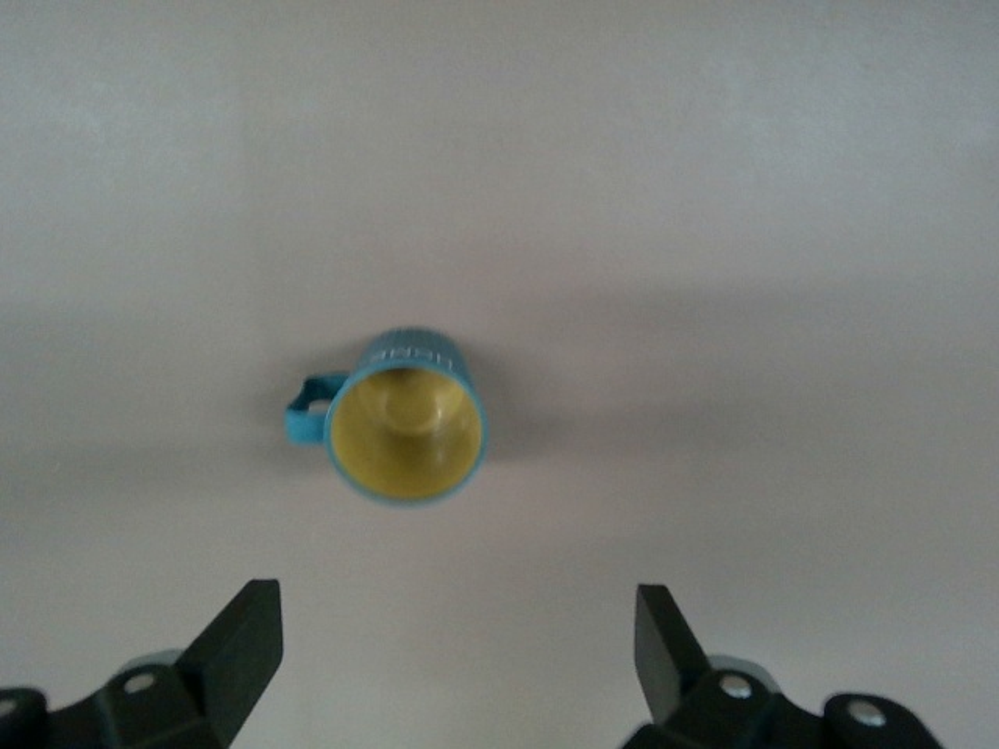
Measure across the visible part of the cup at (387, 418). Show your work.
True size: about 8.6 cm
Edges: (356, 366), (434, 497)
Size in the image = sqrt((434 - 356)^2 + (497 - 366)^2) = 152 px
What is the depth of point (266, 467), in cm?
41.2
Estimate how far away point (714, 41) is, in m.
0.368
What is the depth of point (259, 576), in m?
0.434
